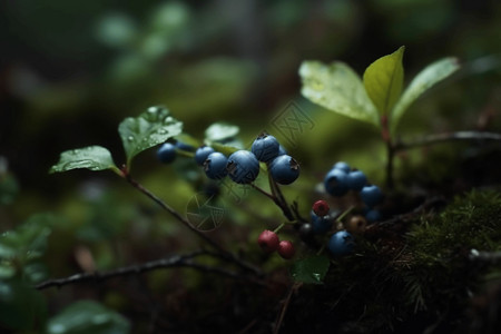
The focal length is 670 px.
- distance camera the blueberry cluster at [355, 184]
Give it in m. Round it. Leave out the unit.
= 0.20
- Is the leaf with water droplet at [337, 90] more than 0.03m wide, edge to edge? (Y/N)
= N
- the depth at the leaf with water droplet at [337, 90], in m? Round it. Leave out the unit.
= 0.22
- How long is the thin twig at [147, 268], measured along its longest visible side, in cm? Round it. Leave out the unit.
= 7
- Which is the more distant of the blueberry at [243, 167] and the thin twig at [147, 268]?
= thin twig
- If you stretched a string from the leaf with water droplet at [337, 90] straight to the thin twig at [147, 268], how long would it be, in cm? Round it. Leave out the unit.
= 8
